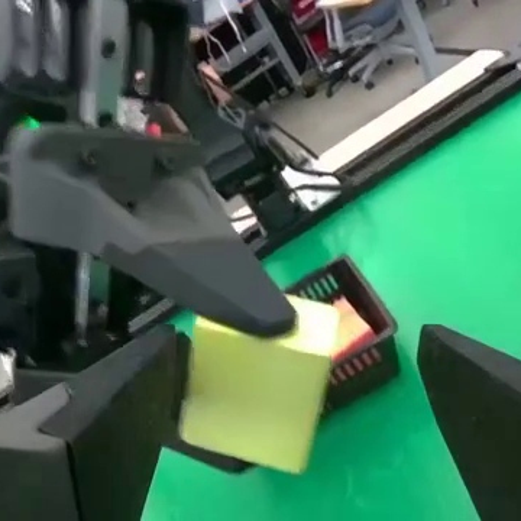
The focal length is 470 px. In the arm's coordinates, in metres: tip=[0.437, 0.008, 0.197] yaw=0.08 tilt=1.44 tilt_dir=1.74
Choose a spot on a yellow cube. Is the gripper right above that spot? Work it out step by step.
Yellow cube: pixel (258, 379)
Going straight down, the gripper lands at: (299, 344)
Offset right in the picture ≈ -0.007 m
Offset up in the picture ≈ -0.013 m
Picture right, in the arm's axes = (cos(yaw), sin(yaw)) = (cos(0.08), sin(0.08)) = (0.997, 0.080)
Picture up, in the arm's axes = (-sin(yaw), cos(yaw)) = (-0.080, 0.997)
Move = offset right × picture right + offset up × picture up = -0.007 × (0.997, 0.080) + (-0.013) × (-0.080, 0.997) = (-0.006, -0.014) m
Target = tip + move = (0.437, 0.008) + (-0.006, -0.014) = (0.431, -0.006) m
Length of the move = √((-0.006)² + (-0.014)²) = 0.015 m
Lined up (within 0.02 m)? 0.015 < 0.02, so yes
